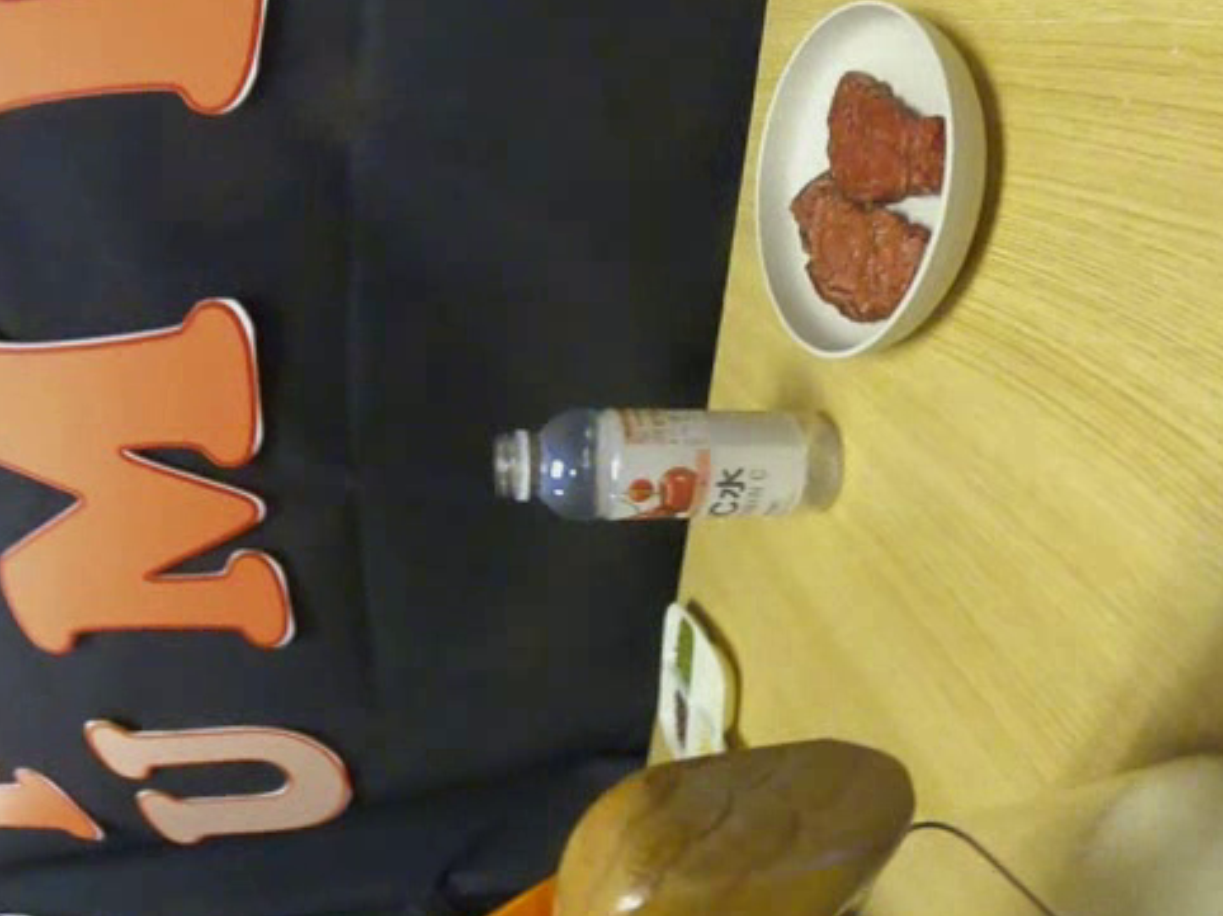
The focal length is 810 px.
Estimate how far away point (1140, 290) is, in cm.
23.6
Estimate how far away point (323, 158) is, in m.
0.516
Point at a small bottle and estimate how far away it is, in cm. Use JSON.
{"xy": [612, 463], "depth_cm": 41.6}
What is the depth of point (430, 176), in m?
0.545
